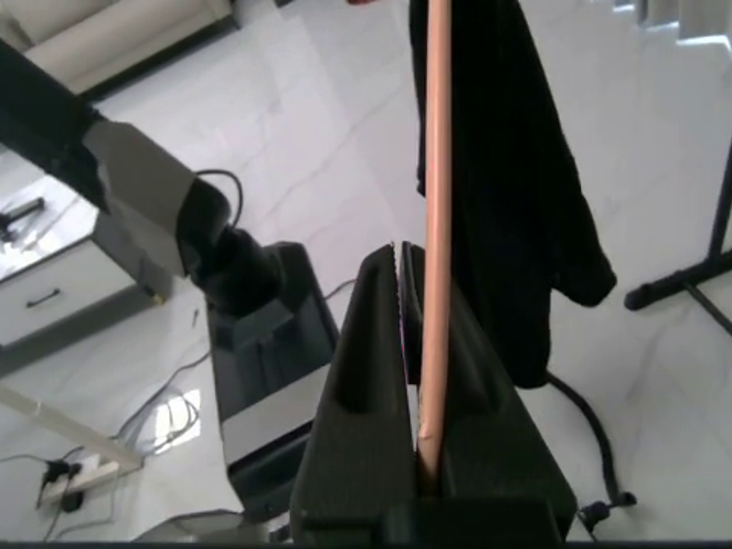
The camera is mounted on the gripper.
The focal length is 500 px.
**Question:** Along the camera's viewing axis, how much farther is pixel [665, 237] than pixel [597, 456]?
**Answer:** 0.8 feet

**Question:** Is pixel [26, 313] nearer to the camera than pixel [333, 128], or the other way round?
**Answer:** Pixel [26, 313]

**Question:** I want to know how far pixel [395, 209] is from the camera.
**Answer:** 5.6 feet

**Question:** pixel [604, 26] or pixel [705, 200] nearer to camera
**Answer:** Pixel [705, 200]

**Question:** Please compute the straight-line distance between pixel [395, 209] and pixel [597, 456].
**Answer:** 3.2 feet

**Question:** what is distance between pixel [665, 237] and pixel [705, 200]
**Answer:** 0.5 feet

